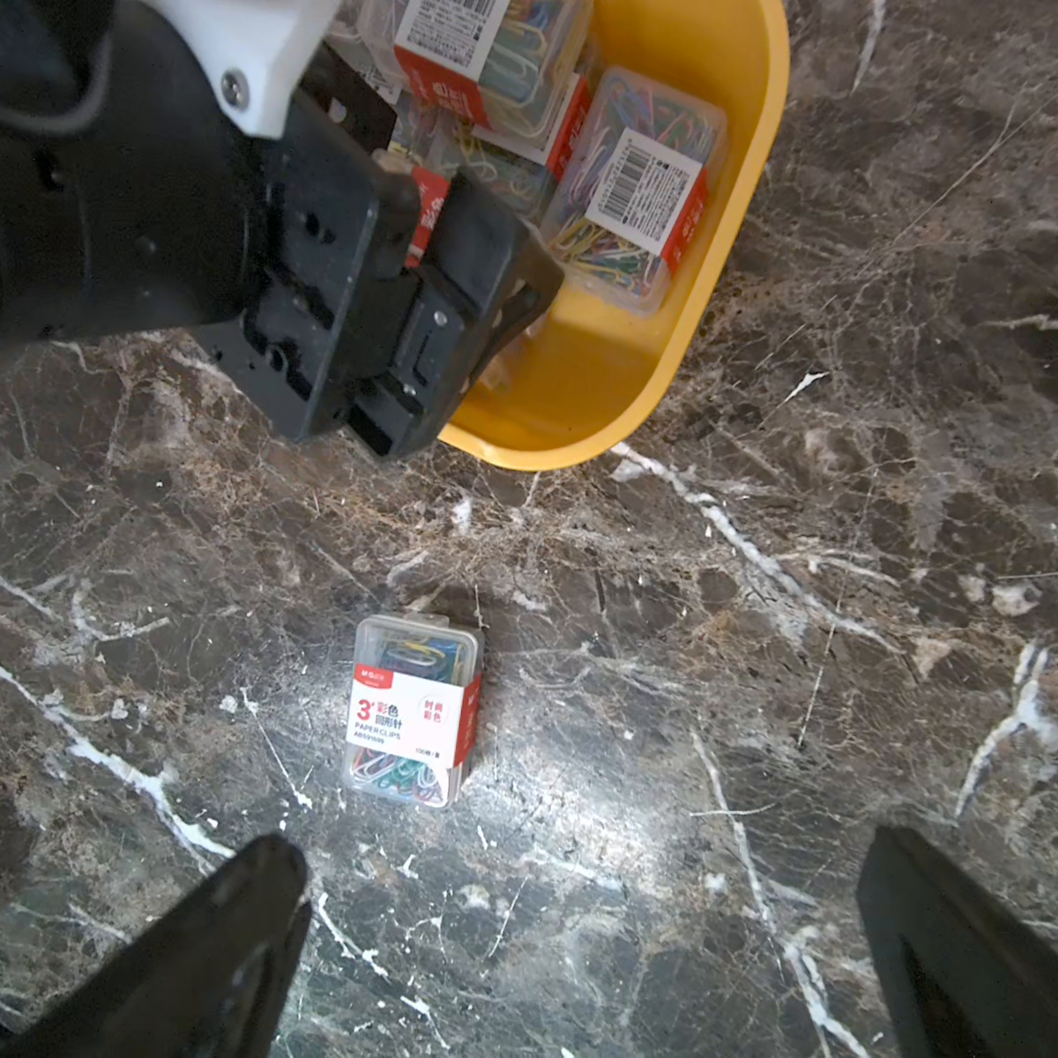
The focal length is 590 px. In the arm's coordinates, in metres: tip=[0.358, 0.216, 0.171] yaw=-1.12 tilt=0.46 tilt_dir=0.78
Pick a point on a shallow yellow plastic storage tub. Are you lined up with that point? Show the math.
Shallow yellow plastic storage tub: pixel (595, 372)
Going straight down, the gripper lands at: (646, 643)
Gap right in the image ≈ -0.021 m
Gap up in the image ≈ 0.106 m
Image right, in the arm's axes = (cos(yaw), sin(yaw)) = (cos(-1.12), sin(-1.12)) = (0.436, -0.900)
Image up, in the arm's axes = (-sin(yaw), cos(yaw)) = (0.900, 0.436)
Move = gap right · image right + gap up · image up = -0.021 · (0.436, -0.900) + 0.106 · (0.900, 0.436) = (0.086, 0.065) m
Goal = tip + move = (0.358, 0.216) + (0.086, 0.065) = (0.444, 0.281) m
Distance to move = √(0.086² + 0.065²) = 0.108 m
Lined up (within 0.02 m)? 0.108 ≥ 0.02, so no
